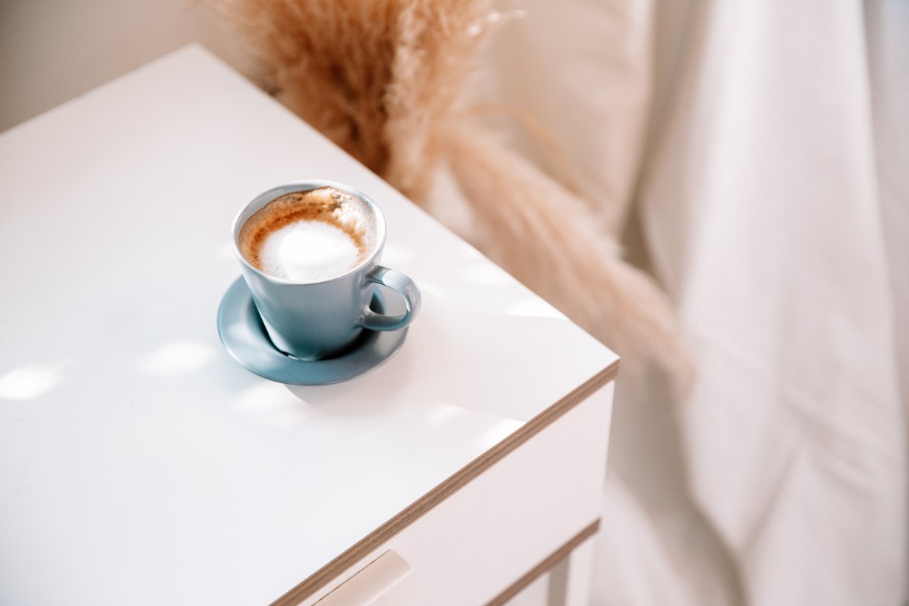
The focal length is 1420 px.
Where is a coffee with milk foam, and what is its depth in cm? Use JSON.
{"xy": [309, 235], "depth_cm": 87.2}
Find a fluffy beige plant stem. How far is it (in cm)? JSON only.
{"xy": [564, 256], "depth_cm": 117.8}
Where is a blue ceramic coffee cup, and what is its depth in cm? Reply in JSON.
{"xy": [329, 297], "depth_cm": 83.5}
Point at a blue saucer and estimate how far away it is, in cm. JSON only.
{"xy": [291, 367], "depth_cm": 87.3}
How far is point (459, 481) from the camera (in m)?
0.840
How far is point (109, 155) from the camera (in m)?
1.025
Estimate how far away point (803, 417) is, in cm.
137.4
